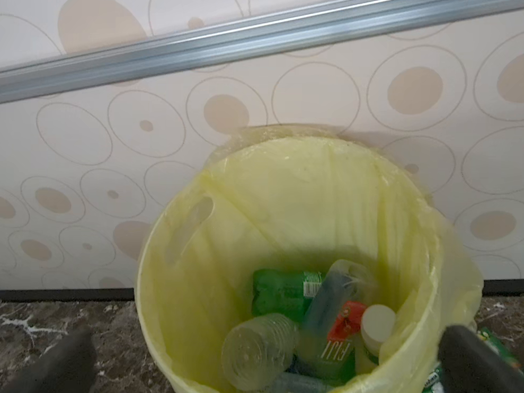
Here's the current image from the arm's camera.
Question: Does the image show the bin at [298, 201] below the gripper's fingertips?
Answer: No.

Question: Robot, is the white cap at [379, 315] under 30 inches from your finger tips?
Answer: Yes.

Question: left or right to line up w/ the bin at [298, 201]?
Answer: Right.

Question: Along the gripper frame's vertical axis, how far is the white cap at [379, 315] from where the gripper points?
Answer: 234 millimetres down.

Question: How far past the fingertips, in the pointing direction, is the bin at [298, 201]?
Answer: 315 millimetres.

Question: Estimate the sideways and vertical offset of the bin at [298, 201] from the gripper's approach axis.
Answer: 44 millimetres right; 180 millimetres down.

